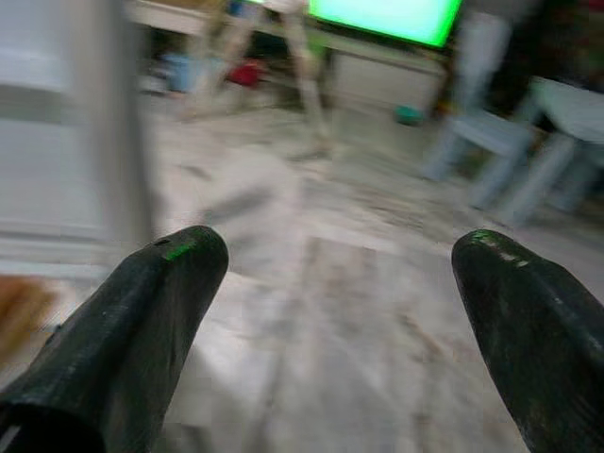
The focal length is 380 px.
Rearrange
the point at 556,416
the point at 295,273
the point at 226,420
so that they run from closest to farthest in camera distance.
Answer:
the point at 556,416, the point at 226,420, the point at 295,273

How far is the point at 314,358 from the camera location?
944mm

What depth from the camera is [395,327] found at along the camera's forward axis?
3.454ft

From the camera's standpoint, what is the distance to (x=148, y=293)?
6.6cm

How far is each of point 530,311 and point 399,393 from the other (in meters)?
0.952

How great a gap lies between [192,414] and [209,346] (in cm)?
15.3

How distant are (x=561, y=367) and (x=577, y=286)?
0.049ft

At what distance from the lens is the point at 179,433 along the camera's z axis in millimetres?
796

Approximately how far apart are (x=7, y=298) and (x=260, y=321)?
0.566 m

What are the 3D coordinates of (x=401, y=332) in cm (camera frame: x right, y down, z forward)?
(27.6, 30.0, 104.5)

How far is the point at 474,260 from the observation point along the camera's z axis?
9.1 cm

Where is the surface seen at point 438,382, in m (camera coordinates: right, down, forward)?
(0.344, 0.398, 0.949)

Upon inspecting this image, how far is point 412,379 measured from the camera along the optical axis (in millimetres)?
945

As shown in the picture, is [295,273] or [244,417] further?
[295,273]

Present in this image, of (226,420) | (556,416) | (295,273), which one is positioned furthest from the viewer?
(295,273)

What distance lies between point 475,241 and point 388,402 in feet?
3.014

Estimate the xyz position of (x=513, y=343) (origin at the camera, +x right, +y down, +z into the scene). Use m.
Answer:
(0.042, 0.024, 0.074)

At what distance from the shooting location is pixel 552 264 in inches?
2.92

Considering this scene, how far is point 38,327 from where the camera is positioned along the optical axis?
88.6cm

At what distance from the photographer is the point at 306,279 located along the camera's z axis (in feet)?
3.699

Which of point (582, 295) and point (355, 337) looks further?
point (355, 337)

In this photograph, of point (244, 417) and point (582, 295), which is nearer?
point (582, 295)
